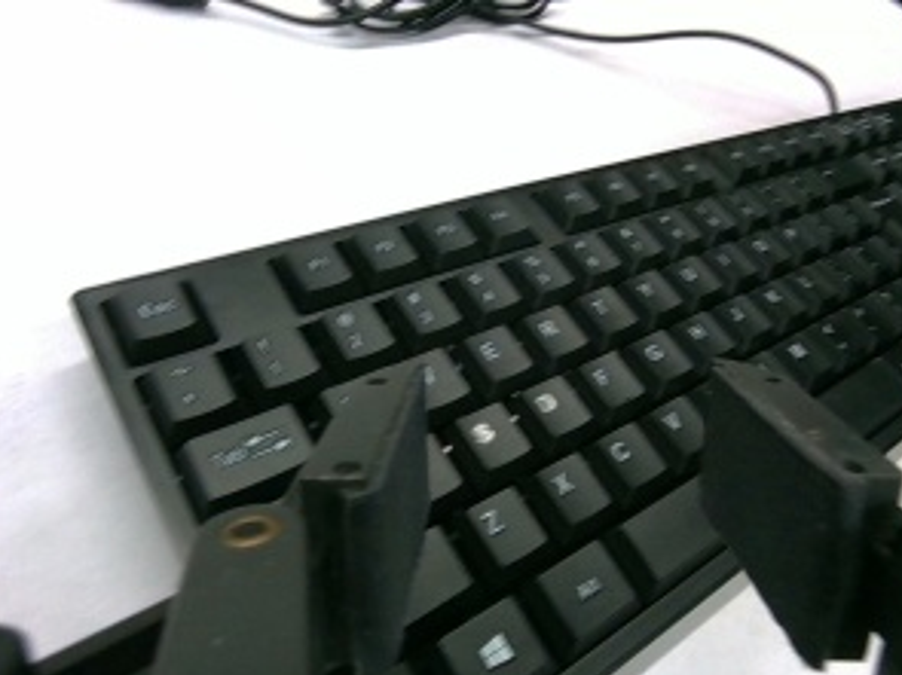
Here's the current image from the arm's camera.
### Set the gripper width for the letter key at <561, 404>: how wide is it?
1.6 centimeters

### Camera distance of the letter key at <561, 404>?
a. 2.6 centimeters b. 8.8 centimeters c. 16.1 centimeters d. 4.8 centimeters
c

